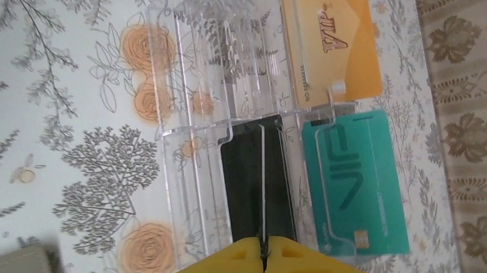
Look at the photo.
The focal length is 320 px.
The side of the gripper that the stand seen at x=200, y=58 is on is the left.
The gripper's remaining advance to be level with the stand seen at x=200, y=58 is 0.193 m.
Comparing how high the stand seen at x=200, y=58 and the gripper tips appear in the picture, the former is higher.
